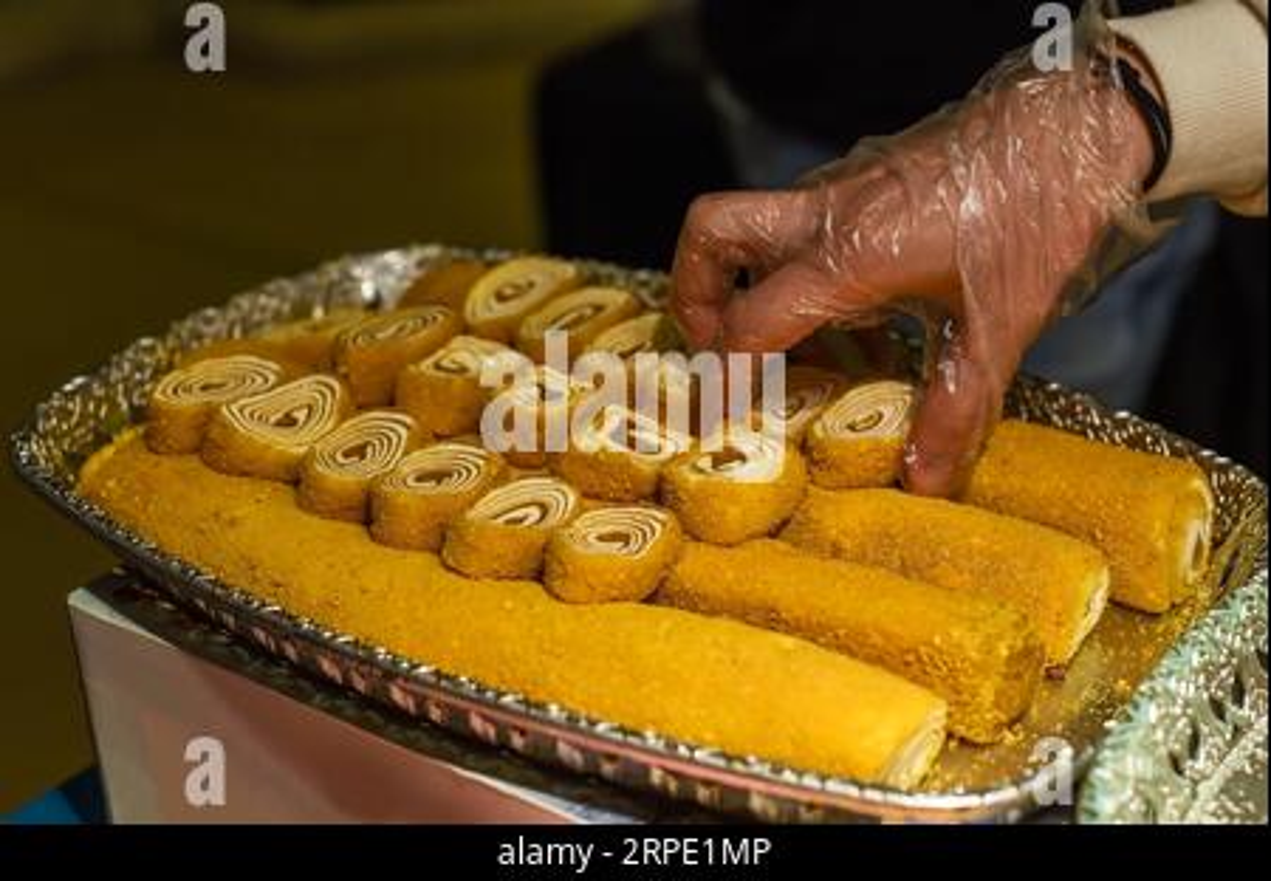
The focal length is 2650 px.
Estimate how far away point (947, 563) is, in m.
0.901
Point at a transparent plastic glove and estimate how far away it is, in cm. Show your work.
Location: (933, 244)
Edges: (701, 345), (1148, 142)
Apparent size = sqrt((1148 - 701)^2 + (345 - 142)^2) = 491 px
True size ≈ 16.9 cm
Distance = focal length * true size / apparent size = 2650 * 16.9 / 491 = 91.2 cm
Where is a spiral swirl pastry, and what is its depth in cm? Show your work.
Location: (275, 427)
Edges: (207, 461), (345, 393)
Apparent size = sqrt((345 - 207)^2 + (461 - 393)^2) = 154 px
True size ≈ 5.6 cm
Distance = focal length * true size / apparent size = 2650 * 5.6 / 154 = 96.4 cm
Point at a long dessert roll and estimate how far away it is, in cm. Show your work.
Location: (532, 631)
Edges: (83, 487), (939, 749)
Apparent size = sqrt((939 - 83)^2 + (749 - 487)^2) = 895 px
True size ≈ 29.1 cm
Distance = focal length * true size / apparent size = 2650 * 29.1 / 895 = 86.2 cm
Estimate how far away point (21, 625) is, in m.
0.949
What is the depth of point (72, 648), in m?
0.954
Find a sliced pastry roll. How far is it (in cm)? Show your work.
Location: (1105, 506)
Edges: (987, 447), (1207, 557)
Apparent size = sqrt((1207 - 987)^2 + (557 - 447)^2) = 246 px
True size ≈ 8.7 cm
Distance = focal length * true size / apparent size = 2650 * 8.7 / 246 = 93.7 cm
